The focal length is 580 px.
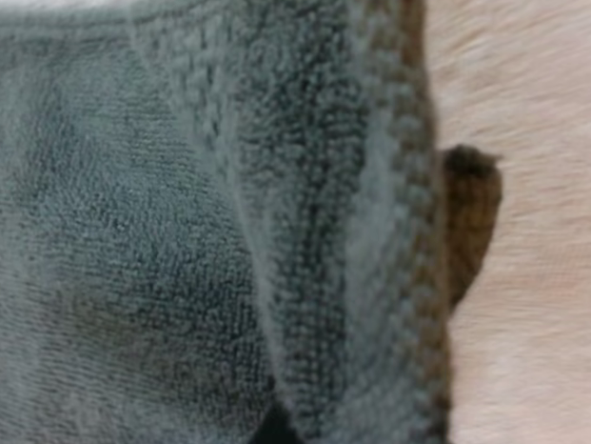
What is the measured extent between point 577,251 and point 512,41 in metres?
0.081

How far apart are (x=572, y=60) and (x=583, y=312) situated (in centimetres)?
9.3

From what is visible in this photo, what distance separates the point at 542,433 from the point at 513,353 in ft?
0.122

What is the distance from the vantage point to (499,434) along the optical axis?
231mm

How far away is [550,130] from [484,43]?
3.9cm

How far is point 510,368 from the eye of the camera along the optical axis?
0.739 ft

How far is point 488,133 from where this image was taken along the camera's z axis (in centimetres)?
20.7

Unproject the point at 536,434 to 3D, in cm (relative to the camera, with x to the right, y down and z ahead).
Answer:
(9.6, 8.5, 23.0)

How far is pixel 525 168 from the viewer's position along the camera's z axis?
0.688ft

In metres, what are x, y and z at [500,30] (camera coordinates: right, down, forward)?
(0.070, -0.065, 0.199)

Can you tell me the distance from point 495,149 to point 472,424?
10.9 centimetres

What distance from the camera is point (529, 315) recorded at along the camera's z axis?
0.221 meters

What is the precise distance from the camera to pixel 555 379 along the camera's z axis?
0.226 m

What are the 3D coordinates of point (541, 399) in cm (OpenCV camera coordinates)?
(9.6, 7.0, 22.8)

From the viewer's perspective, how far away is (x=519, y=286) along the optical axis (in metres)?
0.219

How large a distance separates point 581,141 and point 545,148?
0.013 meters

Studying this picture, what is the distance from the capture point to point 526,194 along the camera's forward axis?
212mm

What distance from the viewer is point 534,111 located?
205 mm
